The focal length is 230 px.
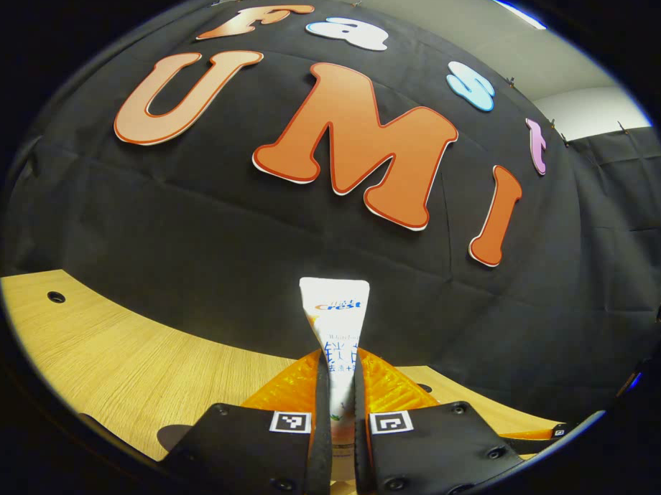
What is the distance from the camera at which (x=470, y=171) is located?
477 mm

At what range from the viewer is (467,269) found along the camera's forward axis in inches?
20.12

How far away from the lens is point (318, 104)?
36.7cm

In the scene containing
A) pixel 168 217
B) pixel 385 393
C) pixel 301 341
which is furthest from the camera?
pixel 301 341

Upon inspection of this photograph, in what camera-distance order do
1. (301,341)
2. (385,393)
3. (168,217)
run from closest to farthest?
(385,393) → (168,217) → (301,341)

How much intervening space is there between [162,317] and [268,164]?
1.372 ft

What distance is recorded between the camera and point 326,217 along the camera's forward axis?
415 millimetres

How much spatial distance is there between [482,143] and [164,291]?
87.6 cm

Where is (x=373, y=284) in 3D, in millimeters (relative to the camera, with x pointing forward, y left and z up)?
(463, -90, -87)

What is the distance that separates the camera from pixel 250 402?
69mm

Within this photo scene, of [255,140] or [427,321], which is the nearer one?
[255,140]

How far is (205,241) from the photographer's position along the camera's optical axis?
0.368m

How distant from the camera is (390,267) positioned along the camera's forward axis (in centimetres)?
46.4

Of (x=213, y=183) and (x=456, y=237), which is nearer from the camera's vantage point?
(x=213, y=183)

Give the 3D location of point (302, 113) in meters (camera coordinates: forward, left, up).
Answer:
(0.364, 0.055, 0.287)

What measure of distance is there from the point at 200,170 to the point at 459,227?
569 mm

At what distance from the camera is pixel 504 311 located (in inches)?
22.55

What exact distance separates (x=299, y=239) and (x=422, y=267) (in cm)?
27.7

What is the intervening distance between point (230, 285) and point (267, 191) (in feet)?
0.680

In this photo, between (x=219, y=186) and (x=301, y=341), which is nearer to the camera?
(x=219, y=186)

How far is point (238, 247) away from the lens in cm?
38.6

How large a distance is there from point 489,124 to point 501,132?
6.3 cm

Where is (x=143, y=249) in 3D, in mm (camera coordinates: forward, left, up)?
(337, 364, -4)
